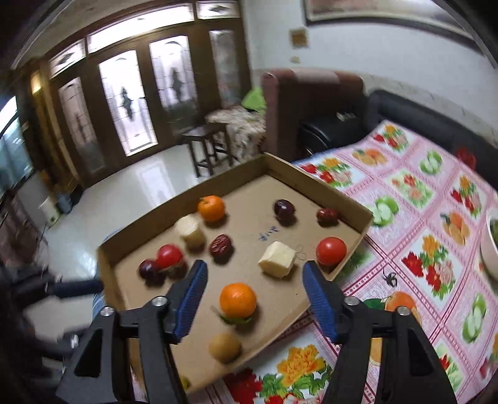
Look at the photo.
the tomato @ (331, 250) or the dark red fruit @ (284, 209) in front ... tomato
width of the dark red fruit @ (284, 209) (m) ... 0.026
